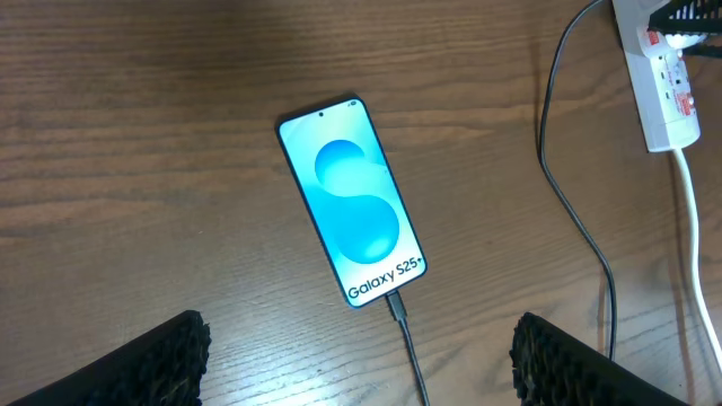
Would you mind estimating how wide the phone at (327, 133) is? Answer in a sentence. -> Edge to edge, the phone at (327, 133) spans 7.5 cm.
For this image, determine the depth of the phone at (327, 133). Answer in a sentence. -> The phone at (327, 133) lies at roughly 28.7 cm from the camera.
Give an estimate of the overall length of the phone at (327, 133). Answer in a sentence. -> The longest measurement of the phone at (327, 133) is around 16.1 cm.
